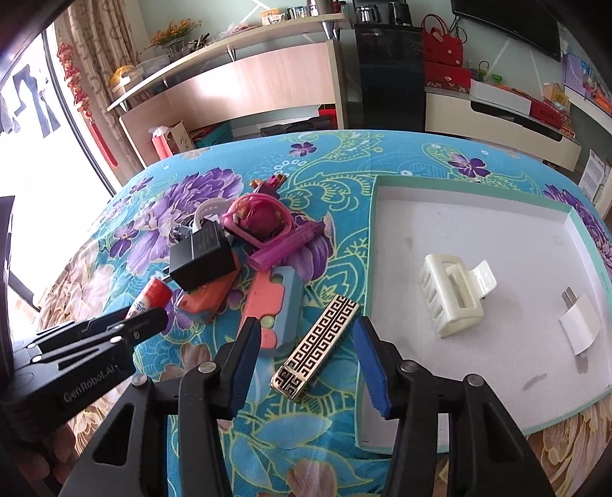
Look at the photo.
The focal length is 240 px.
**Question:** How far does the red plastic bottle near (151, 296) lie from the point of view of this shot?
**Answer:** approx. 15.1 cm

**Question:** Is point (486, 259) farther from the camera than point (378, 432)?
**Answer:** yes

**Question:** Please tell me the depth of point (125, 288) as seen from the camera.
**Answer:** approx. 22.4 cm

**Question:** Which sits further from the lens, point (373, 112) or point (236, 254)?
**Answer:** point (373, 112)

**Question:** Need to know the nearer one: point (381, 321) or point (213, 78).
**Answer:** point (381, 321)

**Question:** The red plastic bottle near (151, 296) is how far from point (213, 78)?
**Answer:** approx. 156.6 cm

